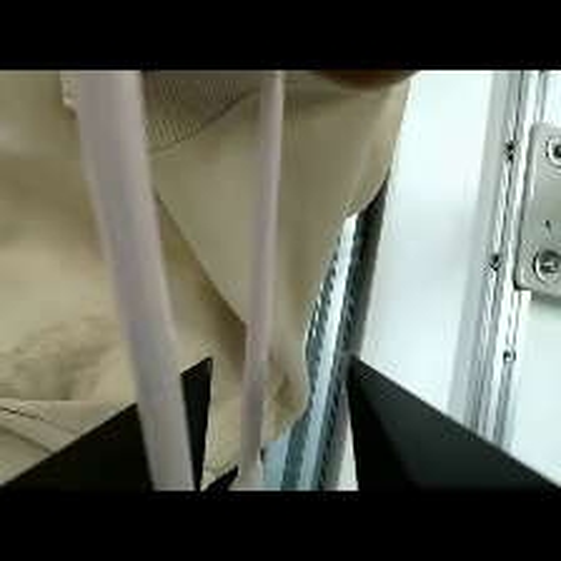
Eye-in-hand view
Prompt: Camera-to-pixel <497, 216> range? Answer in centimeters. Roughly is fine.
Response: 35 cm

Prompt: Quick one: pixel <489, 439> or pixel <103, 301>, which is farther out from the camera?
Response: pixel <489, 439>

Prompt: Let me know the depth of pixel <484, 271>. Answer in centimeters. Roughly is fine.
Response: 35 cm

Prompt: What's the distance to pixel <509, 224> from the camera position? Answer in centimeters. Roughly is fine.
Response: 35 cm

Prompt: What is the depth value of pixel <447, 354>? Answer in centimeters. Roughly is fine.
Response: 34 cm

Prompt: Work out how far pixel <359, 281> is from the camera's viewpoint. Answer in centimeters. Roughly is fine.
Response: 32 cm

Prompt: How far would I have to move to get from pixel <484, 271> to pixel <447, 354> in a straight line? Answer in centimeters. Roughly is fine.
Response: 5 cm

